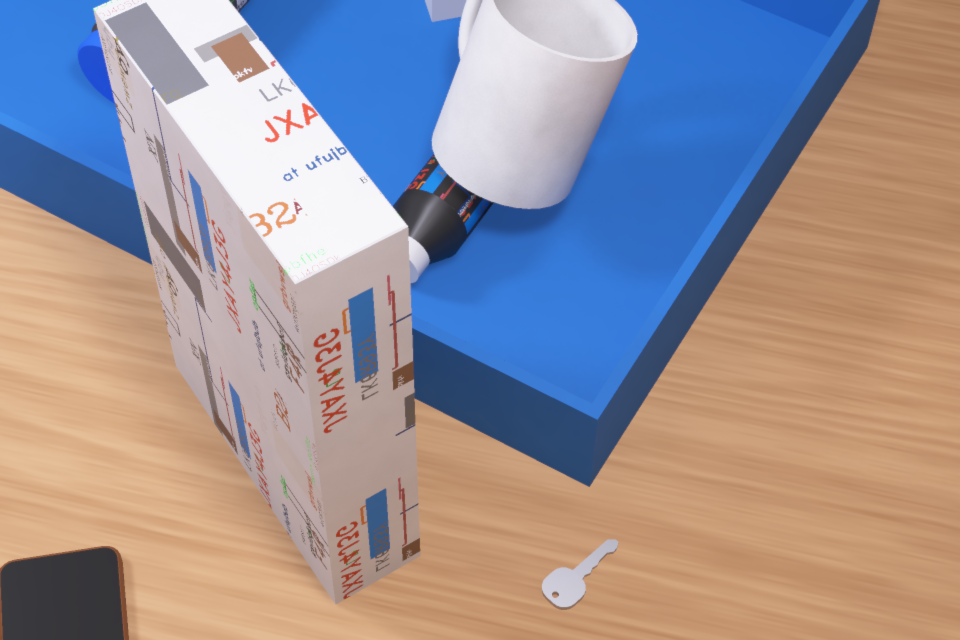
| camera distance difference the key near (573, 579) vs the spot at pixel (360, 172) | 226 millimeters |
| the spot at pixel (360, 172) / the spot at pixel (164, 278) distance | 246 millimeters |
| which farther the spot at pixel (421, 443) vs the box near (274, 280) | the spot at pixel (421, 443) |
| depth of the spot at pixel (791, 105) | 1132 millimeters |
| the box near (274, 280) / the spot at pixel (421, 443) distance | 302 millimeters |
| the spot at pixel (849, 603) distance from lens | 1024 millimeters |
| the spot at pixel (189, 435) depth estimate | 1082 millimeters |
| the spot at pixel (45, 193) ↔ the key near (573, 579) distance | 415 millimeters |
